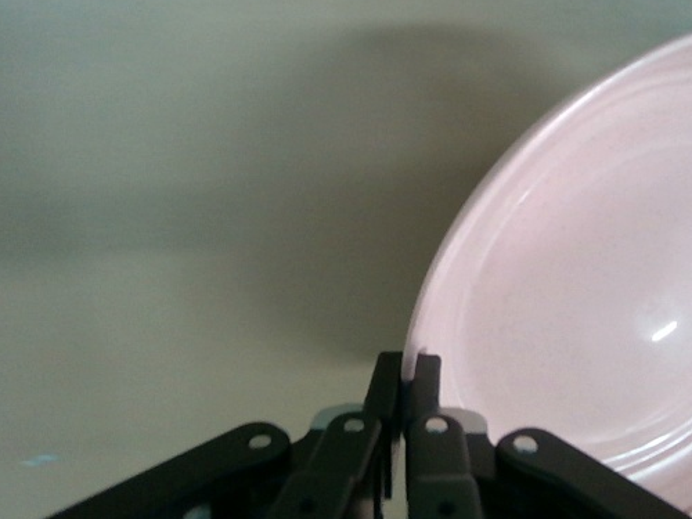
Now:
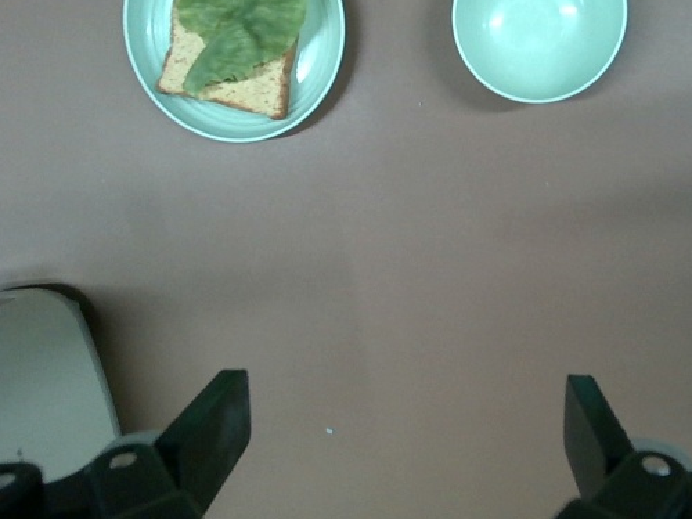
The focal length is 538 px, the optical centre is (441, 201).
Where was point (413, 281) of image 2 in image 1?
[185, 243]
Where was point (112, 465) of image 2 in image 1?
on the gripper
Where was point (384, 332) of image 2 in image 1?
[131, 319]
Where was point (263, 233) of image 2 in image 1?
out of view
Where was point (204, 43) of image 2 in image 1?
out of view
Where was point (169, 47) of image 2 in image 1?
out of view
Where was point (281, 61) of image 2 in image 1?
out of view
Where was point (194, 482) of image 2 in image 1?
on the gripper
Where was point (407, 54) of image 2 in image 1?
out of view
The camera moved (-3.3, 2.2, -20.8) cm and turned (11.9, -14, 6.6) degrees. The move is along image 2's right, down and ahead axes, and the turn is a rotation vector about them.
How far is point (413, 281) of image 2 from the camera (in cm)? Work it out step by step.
In image 1: (185, 243)
Lens distortion: small
Corrected for the turn = (185, 243) rotated by (-11.9, 14, -6.6) degrees = (337, 372)
Parallax in y = 372 − 281 = 91 px
Pixels from centre = 372 − 201 = 171 px
Depth = (focal length × move down − pixels from centre × move ahead) ÷ parallax = (538 × 2.2 − 171 × (-20.8)) ÷ 91 = (1183.6 − (-3556.8)) ÷ 91 = 4740.4 ÷ 91 = 52.1 cm
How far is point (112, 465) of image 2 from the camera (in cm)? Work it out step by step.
In image 1: it moves with the camera, so can't triangulate
Depth by eye ≈ 10.1 cm
